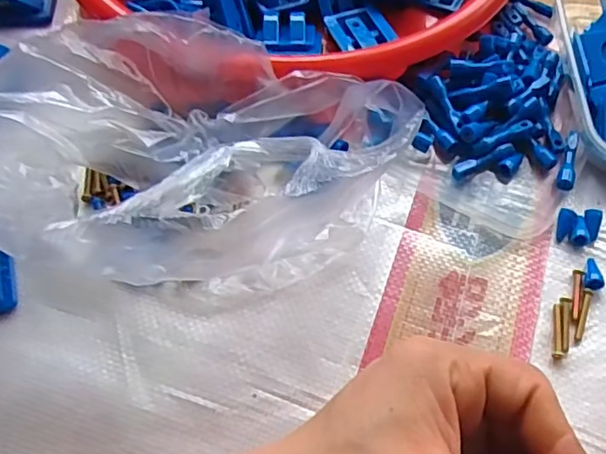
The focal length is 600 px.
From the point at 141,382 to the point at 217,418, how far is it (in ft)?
0.123

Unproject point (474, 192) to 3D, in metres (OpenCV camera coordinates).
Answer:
(0.094, -0.019, 0.317)

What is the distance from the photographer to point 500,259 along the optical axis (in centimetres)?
29.6

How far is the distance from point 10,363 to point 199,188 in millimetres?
117

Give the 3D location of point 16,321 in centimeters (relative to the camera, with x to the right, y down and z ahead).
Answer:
(-12.9, 4.3, 30.4)

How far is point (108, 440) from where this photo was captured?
270 millimetres

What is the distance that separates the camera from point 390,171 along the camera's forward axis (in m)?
0.328

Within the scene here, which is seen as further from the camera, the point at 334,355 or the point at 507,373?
the point at 334,355

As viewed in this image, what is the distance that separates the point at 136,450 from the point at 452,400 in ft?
0.458

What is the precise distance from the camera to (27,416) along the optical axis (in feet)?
0.910

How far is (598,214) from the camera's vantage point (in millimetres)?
297

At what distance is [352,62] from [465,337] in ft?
0.528

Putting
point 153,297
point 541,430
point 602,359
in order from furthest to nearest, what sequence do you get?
point 153,297
point 602,359
point 541,430

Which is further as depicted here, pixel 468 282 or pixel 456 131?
pixel 456 131

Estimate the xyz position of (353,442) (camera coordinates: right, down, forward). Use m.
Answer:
(0.017, 0.066, 0.190)

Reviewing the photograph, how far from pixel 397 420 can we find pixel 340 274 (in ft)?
0.375

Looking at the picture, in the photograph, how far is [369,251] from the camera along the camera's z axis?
30.5cm

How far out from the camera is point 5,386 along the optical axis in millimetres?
287

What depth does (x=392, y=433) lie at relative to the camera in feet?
0.619

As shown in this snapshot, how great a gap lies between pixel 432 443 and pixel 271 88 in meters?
0.195

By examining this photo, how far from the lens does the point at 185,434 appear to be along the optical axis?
0.268 metres

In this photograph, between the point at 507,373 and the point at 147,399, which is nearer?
the point at 507,373

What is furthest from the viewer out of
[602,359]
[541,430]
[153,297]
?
[153,297]
